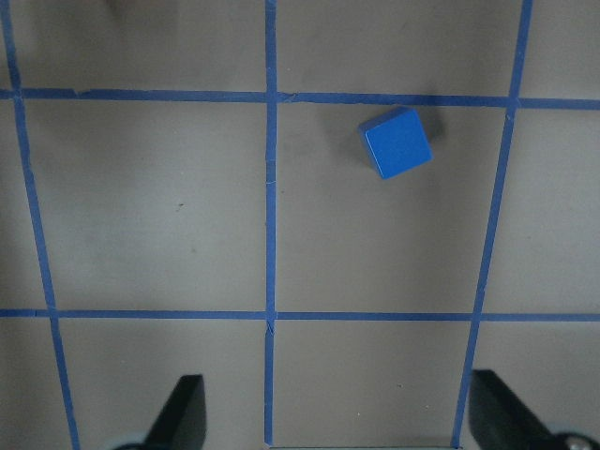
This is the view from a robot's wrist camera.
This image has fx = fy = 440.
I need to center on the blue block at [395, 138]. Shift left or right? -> Right
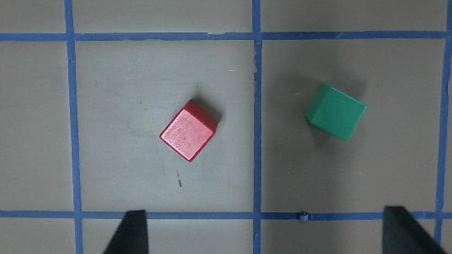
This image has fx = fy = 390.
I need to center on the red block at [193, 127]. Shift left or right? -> Left
